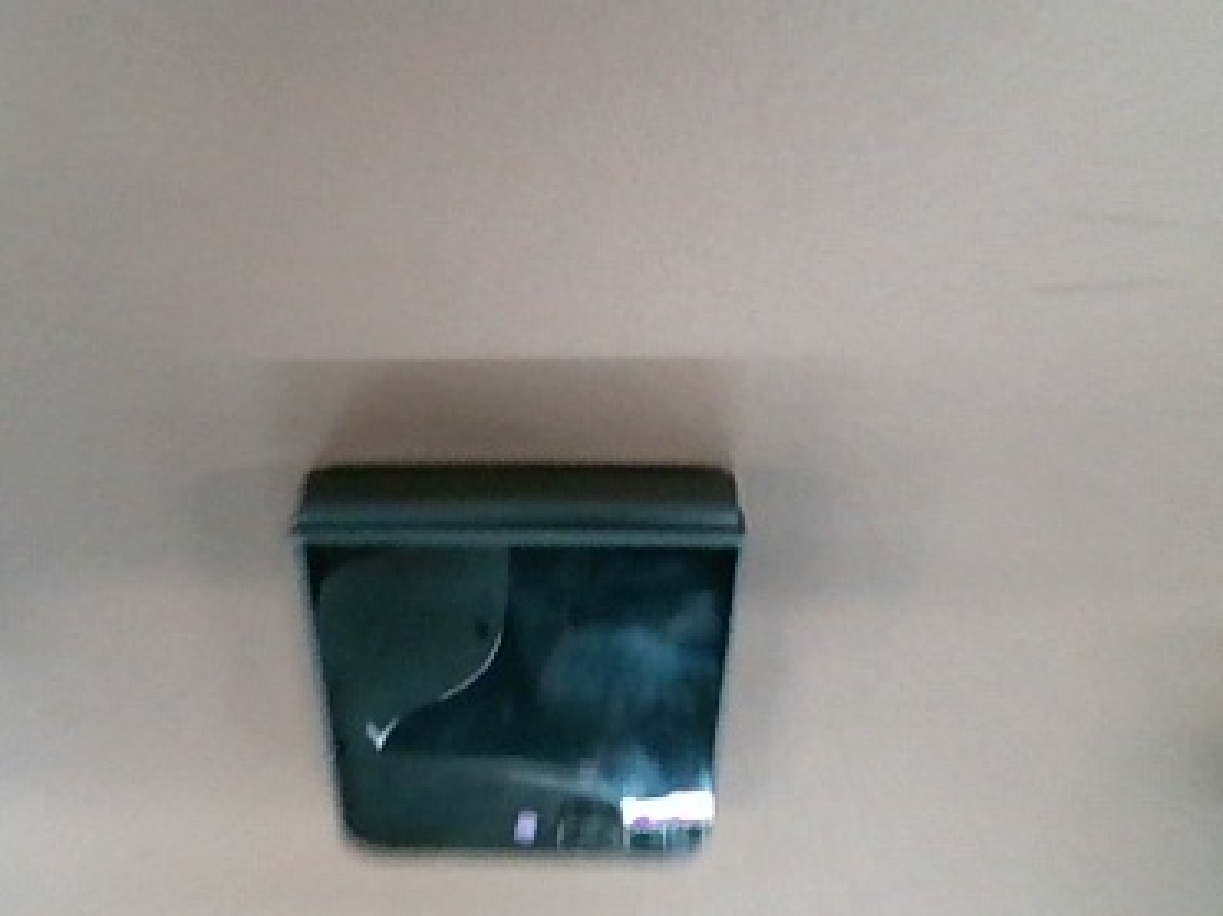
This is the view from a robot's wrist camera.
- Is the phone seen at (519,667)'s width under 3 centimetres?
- No.
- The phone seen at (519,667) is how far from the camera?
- Around 21.8 centimetres.
